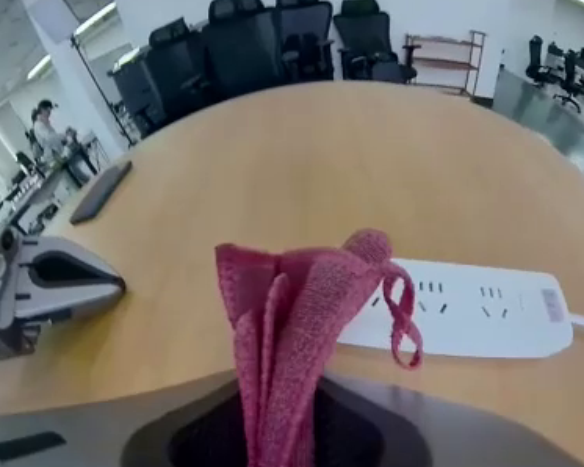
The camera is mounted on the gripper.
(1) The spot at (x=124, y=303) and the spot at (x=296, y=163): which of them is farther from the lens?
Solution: the spot at (x=296, y=163)
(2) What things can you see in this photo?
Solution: A reddish-pink cloth with a loop, a white power strip, a wooden table, a grey device, a dark flat object, office chairs, a shelf rack and a person in the background.
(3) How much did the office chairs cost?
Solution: Can't tell from the photo.
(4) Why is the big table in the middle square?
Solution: It isn't square; its edge is curved.
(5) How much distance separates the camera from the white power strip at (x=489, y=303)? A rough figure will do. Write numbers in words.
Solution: fifteen centimetres
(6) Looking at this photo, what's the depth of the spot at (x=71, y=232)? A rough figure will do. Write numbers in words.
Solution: thirty-two centimetres
